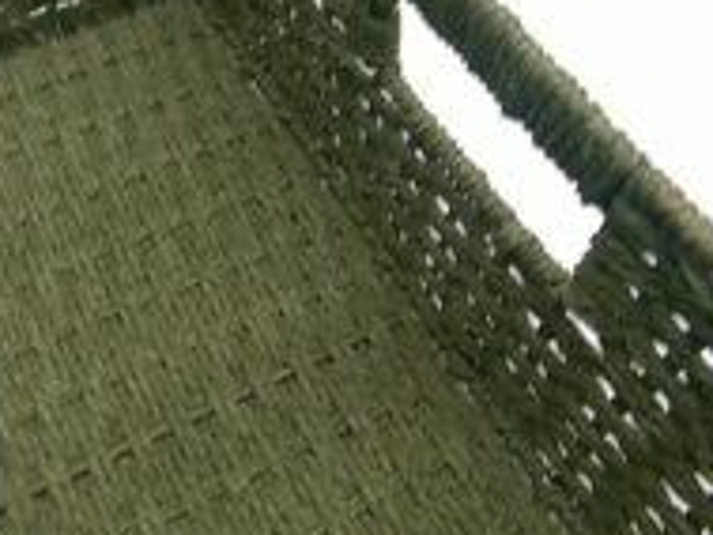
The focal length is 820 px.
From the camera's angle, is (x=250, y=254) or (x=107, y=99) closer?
(x=250, y=254)

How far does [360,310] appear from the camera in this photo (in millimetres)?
263

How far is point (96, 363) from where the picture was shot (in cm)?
24.5

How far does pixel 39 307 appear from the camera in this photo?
0.833ft

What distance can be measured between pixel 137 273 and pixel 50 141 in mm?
69

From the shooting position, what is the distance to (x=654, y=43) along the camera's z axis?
0.362 meters

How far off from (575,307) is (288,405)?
96 millimetres

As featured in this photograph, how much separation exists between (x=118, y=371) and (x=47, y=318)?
3.0 cm

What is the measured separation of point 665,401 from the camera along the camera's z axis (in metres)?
0.175

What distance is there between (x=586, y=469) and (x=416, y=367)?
6.1 cm

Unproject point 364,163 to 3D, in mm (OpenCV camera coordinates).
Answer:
(2, -33, 265)

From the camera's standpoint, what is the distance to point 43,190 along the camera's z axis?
0.282 meters

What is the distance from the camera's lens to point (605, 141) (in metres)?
0.159

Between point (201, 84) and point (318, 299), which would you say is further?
point (201, 84)

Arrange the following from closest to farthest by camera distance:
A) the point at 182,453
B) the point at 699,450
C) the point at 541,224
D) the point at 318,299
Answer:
the point at 699,450 < the point at 182,453 < the point at 318,299 < the point at 541,224

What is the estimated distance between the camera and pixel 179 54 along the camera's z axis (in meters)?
0.322

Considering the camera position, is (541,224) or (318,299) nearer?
(318,299)

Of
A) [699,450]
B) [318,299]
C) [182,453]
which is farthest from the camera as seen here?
[318,299]

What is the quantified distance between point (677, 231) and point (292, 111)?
17.8 centimetres

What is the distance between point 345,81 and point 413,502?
0.415 ft

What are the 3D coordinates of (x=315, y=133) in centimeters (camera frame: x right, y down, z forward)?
(-1.5, -4.6, 28.9)

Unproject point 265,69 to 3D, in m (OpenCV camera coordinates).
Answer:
(-0.035, -0.074, 0.310)

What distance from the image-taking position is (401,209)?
251 mm
